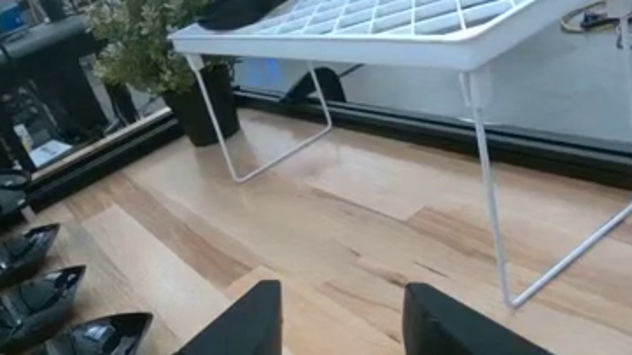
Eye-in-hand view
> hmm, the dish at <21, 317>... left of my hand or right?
left
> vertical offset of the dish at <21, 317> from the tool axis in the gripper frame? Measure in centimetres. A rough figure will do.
18 cm down
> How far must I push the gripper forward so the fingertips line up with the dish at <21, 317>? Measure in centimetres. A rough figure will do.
28 cm
